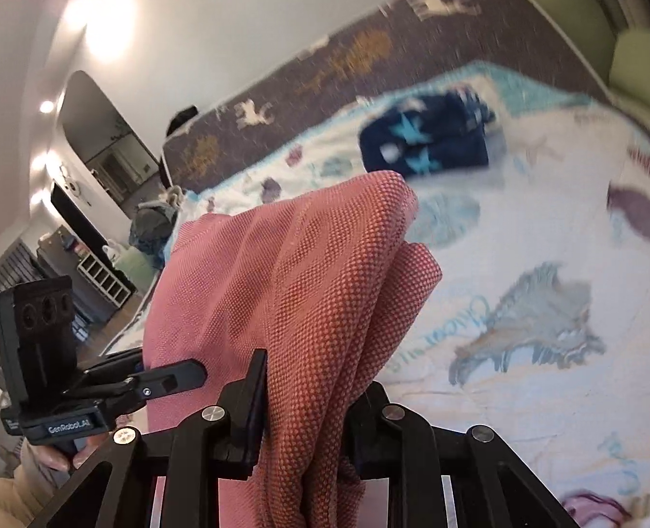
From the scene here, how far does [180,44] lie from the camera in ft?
3.923

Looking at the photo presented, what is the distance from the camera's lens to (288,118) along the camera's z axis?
3.655ft

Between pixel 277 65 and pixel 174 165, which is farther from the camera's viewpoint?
pixel 174 165

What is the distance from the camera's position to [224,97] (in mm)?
1380

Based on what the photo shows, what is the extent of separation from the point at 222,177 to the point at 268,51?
2.235 feet

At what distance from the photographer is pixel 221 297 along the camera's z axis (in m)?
0.165

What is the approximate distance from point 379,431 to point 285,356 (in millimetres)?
39

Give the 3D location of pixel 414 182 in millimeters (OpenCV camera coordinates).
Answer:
(134, -122, 419)

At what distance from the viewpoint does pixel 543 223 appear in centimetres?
24.9

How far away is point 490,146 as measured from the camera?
0.410 meters

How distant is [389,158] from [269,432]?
0.426 meters

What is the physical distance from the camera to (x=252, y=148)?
4.022ft

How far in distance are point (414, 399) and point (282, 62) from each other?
1.452 metres

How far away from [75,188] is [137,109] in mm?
1799

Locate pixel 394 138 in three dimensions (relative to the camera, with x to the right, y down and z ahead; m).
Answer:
(0.104, -0.184, 0.403)

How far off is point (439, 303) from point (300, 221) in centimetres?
15.7

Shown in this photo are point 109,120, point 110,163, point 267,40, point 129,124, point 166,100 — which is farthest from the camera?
point 110,163

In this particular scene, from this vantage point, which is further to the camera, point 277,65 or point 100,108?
point 100,108

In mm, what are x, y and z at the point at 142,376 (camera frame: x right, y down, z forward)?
(-109, 67, 146)

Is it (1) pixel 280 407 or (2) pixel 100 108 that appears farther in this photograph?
(2) pixel 100 108

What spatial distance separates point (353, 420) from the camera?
8.1cm

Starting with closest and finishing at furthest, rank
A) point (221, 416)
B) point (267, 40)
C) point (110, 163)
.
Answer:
point (221, 416), point (267, 40), point (110, 163)

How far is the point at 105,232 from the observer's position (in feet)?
9.242
